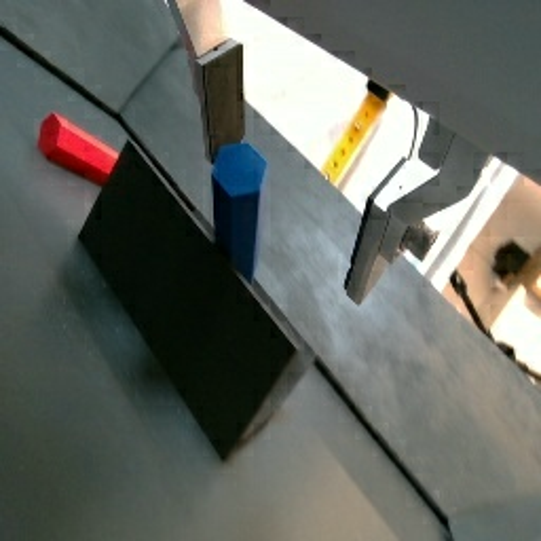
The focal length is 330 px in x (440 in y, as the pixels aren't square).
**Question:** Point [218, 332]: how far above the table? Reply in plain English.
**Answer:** It's 2.9 centimetres up.

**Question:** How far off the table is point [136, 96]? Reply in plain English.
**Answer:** Its height is 3.7 centimetres.

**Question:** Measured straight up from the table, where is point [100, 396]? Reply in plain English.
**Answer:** It's 0.0 centimetres up.

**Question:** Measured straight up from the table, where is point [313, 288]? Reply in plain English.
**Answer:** Its height is 4.4 centimetres.

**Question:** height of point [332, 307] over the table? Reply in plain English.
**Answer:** It's 4.6 centimetres up.

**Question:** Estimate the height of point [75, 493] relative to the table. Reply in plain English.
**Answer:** Its height is 0.0 centimetres.

